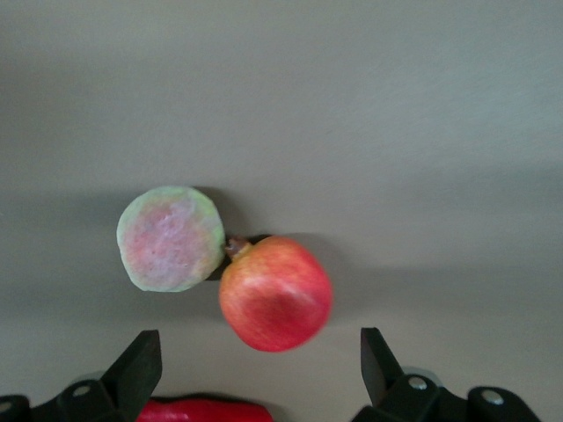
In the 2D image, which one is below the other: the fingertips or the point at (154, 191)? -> the fingertips
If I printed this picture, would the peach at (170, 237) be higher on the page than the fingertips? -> yes
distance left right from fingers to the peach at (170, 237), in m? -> 0.061 metres to the left
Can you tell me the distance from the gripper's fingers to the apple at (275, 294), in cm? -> ~5.6 centimetres
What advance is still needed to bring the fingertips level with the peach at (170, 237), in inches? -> ~2.4 inches
